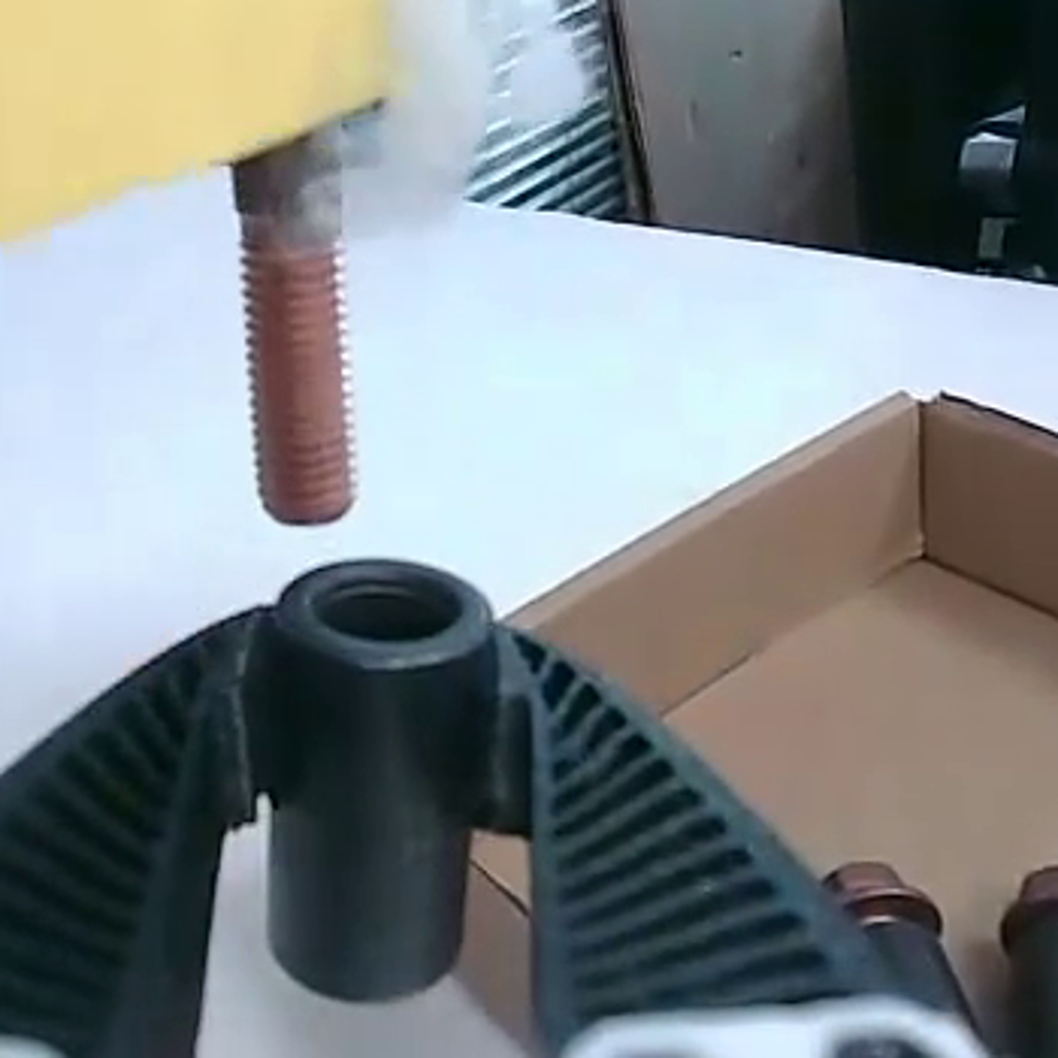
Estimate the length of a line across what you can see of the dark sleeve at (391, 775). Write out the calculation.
Physical size: about 4.2 cm
Edges: (370, 559), (413, 992)
Apparent size = sqrt((413 - 370)^2 + (992 - 559)^2) = 435 px
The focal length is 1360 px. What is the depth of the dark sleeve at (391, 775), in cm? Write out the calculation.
Distance = focal length * physical size / apparent size = 1360 * 4.2 / 435 = 13.1 cm
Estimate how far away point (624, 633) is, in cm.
29.7
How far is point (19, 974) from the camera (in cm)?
8.5
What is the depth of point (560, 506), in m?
0.388
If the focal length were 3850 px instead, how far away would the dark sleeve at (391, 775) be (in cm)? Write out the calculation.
Distance = focal length * physical size / apparent size = 3850 * 4.2 / 435 = 37.2 cm
